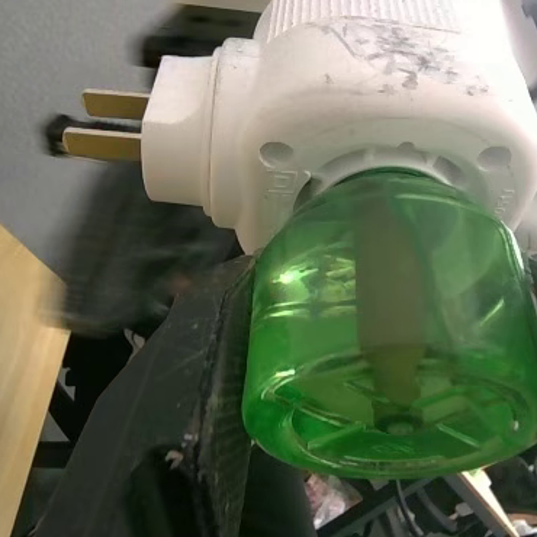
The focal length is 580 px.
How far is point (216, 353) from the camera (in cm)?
6.9
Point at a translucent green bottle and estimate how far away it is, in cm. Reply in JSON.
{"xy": [399, 354], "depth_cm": 6.8}
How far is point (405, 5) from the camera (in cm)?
10.1
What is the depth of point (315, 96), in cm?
8.8
